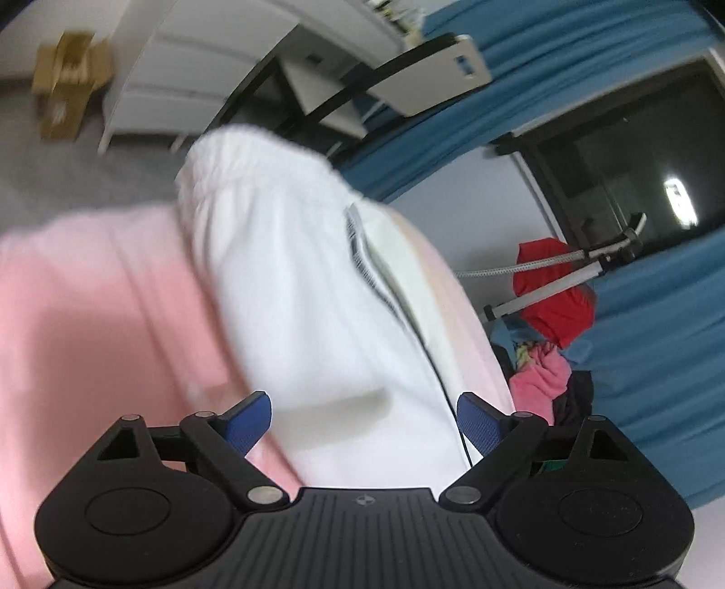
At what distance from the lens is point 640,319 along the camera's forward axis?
118.3 cm

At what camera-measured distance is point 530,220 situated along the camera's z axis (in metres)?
1.41

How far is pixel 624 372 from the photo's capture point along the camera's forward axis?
129.1cm

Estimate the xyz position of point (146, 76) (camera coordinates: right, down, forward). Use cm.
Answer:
(-56.7, -62.1, 56.0)

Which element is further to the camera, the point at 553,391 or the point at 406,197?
the point at 406,197

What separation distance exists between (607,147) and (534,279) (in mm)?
880

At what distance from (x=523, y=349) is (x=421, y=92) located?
1072 mm

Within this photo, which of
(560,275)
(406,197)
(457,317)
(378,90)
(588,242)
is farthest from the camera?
(406,197)

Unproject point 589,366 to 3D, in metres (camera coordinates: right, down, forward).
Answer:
(1.099, 0.246, 1.383)

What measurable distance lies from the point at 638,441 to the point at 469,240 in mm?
1455

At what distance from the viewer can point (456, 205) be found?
1.57m

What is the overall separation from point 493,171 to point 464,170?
0.471 feet

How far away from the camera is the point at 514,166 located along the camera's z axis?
137.5 cm

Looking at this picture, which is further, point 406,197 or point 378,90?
point 406,197

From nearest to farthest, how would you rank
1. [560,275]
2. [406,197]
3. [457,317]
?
[457,317] < [560,275] < [406,197]

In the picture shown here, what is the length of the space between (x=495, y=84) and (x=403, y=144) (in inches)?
21.67

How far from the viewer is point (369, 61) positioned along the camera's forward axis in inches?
37.75

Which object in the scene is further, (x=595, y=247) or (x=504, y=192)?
(x=504, y=192)

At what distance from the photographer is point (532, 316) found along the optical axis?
1187mm

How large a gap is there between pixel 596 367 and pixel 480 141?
121.1cm

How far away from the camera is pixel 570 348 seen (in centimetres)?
135.2

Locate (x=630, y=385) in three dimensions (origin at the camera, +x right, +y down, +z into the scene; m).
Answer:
(1.334, 0.348, 1.285)

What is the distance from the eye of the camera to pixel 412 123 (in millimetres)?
1397
